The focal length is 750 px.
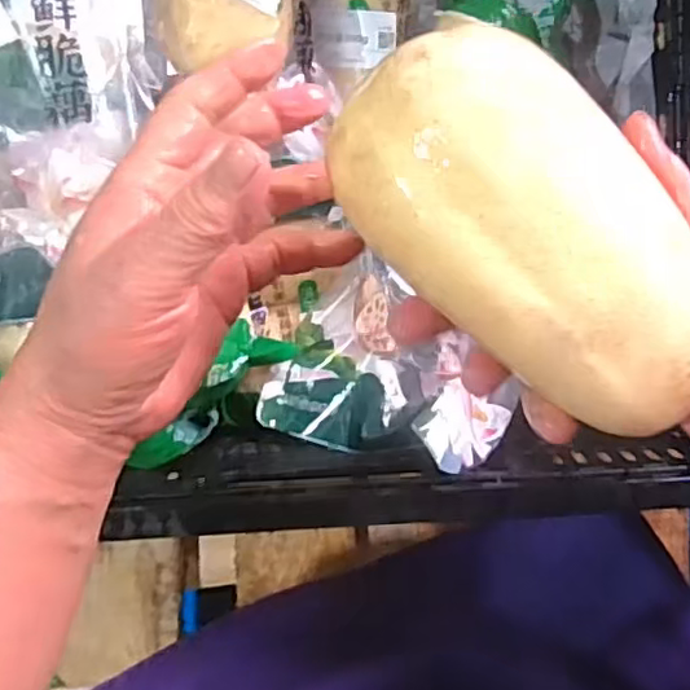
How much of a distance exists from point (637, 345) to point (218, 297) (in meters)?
0.174

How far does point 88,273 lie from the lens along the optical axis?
26.5cm

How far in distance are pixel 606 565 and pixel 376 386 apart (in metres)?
0.197

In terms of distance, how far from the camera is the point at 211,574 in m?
0.693

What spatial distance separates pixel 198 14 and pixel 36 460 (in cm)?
29.7

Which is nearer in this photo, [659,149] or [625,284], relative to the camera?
[625,284]

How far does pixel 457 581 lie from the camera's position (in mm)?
534

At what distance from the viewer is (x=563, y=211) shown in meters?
0.229

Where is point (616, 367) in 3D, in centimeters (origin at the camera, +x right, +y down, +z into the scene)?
(8.9, 0.7, 23.3)

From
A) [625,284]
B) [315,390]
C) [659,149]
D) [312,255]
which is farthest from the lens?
[315,390]

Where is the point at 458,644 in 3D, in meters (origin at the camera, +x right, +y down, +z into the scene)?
(0.080, 0.188, 0.513)

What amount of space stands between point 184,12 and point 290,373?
237mm

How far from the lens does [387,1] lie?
0.509 metres

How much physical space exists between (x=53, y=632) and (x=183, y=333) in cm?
11.7

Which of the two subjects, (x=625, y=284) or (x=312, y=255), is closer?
(x=625, y=284)

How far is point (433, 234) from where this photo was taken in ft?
0.769

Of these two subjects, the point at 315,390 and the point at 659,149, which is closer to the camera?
the point at 659,149

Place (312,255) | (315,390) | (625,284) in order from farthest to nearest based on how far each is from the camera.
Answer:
(315,390) → (312,255) → (625,284)

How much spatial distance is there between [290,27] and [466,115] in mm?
292

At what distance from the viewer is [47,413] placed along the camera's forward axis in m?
0.273

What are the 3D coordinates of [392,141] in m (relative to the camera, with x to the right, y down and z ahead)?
(0.017, -0.067, 0.236)

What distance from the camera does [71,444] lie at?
280 mm

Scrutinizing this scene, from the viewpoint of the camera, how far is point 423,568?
53.3 centimetres
